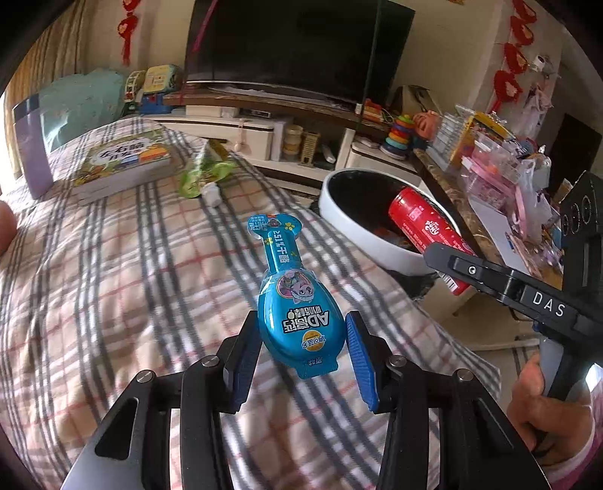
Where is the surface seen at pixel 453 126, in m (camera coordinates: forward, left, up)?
(0.584, -0.510, 0.458)

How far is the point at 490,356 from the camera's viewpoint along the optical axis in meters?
0.651

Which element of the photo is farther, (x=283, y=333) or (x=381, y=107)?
(x=381, y=107)

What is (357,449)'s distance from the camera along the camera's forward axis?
114 millimetres

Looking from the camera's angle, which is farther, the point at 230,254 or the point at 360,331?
the point at 230,254

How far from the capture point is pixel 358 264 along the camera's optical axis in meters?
0.213

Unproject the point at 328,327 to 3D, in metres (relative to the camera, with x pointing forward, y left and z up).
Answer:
(0.106, -0.011, -0.032)

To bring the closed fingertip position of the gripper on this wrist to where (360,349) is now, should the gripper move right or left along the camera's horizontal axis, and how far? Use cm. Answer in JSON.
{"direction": "right", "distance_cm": 2.2}

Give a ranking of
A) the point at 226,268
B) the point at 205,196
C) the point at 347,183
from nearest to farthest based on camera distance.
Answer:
the point at 226,268
the point at 205,196
the point at 347,183

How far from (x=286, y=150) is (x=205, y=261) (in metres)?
1.101

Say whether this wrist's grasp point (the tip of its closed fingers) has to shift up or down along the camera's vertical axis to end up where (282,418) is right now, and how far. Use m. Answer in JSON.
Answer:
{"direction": "down", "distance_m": 0.066}

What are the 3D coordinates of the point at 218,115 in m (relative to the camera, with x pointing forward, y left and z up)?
(1.006, 0.464, 0.769)

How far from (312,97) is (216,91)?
549 mm

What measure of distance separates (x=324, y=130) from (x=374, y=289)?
4.092ft

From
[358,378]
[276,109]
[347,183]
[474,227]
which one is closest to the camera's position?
[358,378]

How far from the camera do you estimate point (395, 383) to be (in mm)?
68

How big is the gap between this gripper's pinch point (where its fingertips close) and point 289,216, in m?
0.067

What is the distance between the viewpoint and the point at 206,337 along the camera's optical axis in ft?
0.482

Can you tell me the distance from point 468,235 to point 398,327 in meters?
0.427

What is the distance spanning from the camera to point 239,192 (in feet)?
0.852

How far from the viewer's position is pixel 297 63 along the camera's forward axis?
89.2cm

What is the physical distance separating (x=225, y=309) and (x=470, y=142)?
0.807 m

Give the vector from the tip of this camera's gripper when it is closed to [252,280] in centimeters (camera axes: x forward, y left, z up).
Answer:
(5.6, 4.3, 1.7)

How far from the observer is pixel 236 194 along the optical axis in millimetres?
256

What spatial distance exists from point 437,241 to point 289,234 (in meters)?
0.095

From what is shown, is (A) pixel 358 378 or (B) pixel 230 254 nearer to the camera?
(A) pixel 358 378

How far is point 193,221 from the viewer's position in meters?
0.216
